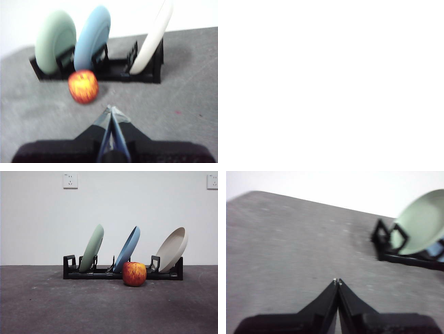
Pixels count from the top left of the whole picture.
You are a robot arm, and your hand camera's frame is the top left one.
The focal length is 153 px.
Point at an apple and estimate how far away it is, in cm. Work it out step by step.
Pixel: (83, 86)
Endpoints: (78, 71), (88, 103)
Apparent size = sqrt((88 - 78)**2 + (103 - 71)**2) = 34 px
True size ~ 8.1 cm
Depth = focal length * true size / apparent size = 153 * 8.1 / 34 = 36.4 cm
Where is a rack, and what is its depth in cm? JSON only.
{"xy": [115, 69], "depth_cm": 48.0}
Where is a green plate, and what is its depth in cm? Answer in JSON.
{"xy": [55, 40], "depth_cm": 42.2}
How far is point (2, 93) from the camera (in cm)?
50.4
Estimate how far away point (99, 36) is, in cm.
40.5
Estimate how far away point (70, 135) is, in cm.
29.5
